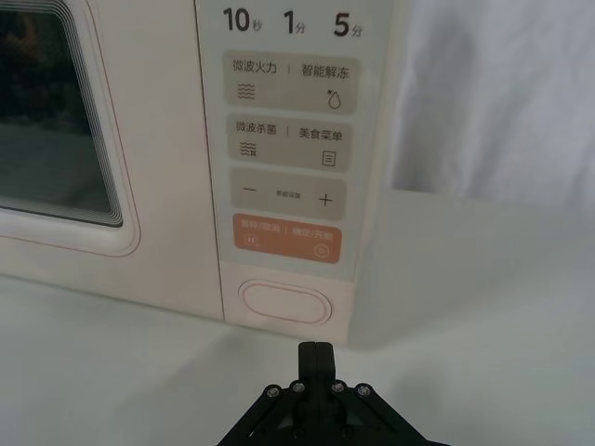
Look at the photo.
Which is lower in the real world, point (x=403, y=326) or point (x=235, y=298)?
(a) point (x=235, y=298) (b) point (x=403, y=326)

b

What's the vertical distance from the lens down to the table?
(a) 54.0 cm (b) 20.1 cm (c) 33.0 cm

b

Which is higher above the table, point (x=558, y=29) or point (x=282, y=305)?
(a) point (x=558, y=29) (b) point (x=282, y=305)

a

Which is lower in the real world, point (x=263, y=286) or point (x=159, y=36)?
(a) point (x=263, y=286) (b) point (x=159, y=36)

a

